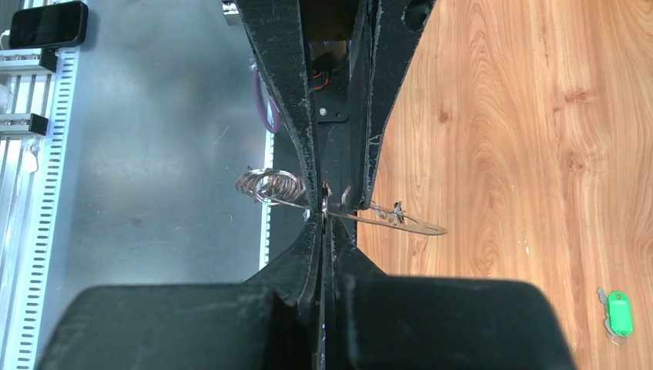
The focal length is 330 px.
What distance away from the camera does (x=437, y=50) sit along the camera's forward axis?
461mm

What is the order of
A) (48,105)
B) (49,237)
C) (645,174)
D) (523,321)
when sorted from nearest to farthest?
(523,321), (645,174), (49,237), (48,105)

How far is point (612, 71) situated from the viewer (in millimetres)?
421

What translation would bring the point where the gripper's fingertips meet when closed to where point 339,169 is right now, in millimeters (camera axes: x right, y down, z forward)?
(28, -36, 306)

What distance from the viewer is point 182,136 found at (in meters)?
0.499

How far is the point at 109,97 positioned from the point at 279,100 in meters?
0.548

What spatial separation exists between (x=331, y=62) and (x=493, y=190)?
0.272 meters

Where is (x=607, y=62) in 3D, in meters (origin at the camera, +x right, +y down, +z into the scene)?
(0.368, -0.157, 0.424)

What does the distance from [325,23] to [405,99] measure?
0.345 meters

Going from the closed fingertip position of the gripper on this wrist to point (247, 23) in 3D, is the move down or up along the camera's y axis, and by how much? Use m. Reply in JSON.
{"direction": "up", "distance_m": 0.063}

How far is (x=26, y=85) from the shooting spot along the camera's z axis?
0.559 m

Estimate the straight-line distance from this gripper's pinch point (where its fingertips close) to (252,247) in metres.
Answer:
0.328

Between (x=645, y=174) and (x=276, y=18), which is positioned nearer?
(x=276, y=18)

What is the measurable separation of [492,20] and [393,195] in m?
0.281

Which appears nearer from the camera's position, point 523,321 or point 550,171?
point 523,321

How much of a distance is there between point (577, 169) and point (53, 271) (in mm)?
752

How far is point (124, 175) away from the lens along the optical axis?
50.5 centimetres

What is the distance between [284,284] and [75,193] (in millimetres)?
579

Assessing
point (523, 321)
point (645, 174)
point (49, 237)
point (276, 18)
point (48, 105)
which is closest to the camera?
point (523, 321)

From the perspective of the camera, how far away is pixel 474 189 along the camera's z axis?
1.398 feet

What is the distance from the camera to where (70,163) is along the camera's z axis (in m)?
0.523

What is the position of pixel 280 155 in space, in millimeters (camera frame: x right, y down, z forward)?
(-60, -39, 468)

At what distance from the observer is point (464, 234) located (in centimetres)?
42.0

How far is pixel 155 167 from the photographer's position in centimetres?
49.8

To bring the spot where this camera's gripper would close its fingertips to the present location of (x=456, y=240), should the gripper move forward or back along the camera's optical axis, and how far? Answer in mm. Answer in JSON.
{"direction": "forward", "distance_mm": 271}

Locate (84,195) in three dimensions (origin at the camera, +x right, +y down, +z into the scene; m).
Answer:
(-0.373, 0.019, 0.511)

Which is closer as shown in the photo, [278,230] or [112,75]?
[278,230]
